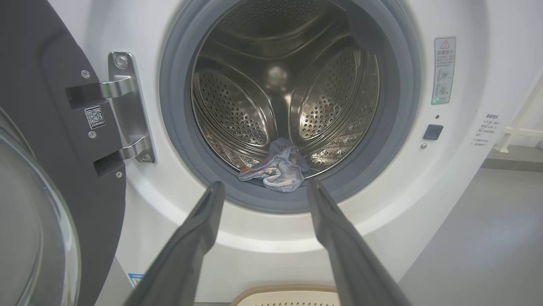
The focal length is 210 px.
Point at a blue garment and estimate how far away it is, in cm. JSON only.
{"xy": [280, 170], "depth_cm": 37.6}
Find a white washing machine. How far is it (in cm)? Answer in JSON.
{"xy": [436, 60], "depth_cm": 23.4}
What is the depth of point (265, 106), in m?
0.580
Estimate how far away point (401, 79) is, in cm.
24.5
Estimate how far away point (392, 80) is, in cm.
25.9
